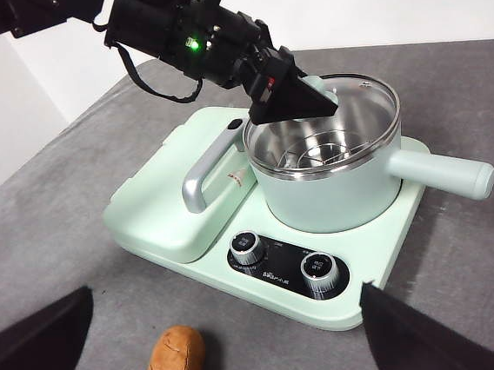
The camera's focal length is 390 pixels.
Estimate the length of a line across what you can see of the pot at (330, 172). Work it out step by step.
True size ≈ 14.9 cm
Edge pixels: (350, 73), (382, 211)
Size in the image = √((382 − 350)² + (211 − 73)²) = 142 px
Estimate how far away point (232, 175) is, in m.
0.475
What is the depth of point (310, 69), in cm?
75.3
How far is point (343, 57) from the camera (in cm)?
74.1
